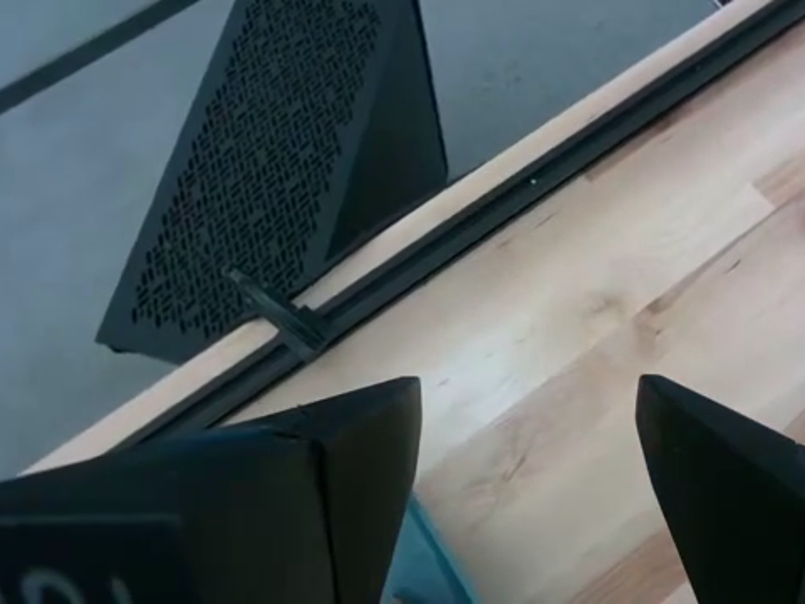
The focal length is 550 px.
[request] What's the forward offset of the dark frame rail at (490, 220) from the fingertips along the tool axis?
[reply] ~24.6 centimeters.
